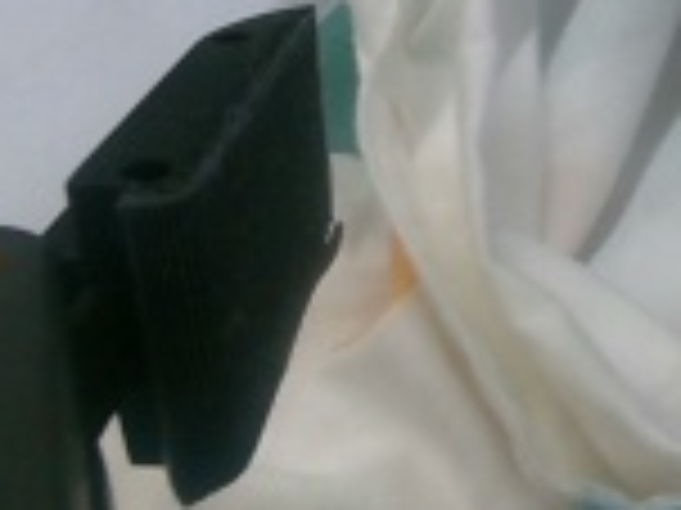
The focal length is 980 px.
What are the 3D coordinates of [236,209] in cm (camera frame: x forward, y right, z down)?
(9.0, -0.9, -0.4)

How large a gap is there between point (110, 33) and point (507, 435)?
19.8 centimetres

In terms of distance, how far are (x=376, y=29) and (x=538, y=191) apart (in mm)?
53

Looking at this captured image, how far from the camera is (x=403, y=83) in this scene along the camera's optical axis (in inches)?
9.10

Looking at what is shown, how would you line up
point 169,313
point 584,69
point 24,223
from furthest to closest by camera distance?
point 24,223 > point 584,69 > point 169,313

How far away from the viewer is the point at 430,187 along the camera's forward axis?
215mm

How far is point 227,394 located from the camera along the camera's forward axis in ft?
0.300

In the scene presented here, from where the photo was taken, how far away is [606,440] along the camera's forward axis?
174 millimetres

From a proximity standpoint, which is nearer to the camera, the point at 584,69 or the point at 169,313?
the point at 169,313

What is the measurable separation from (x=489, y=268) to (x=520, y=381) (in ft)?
0.078

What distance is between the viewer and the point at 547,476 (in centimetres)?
18.8

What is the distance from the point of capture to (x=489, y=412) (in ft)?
0.667

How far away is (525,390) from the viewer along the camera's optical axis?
19.3cm

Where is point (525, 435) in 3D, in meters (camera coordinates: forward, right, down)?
(0.190, 0.036, 0.035)

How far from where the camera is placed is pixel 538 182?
22.6 cm

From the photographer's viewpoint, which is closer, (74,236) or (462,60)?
(74,236)

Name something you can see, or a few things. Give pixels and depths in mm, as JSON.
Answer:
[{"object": "bunched cloth", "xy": [660, 151], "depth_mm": 271}]

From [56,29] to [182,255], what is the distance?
272mm
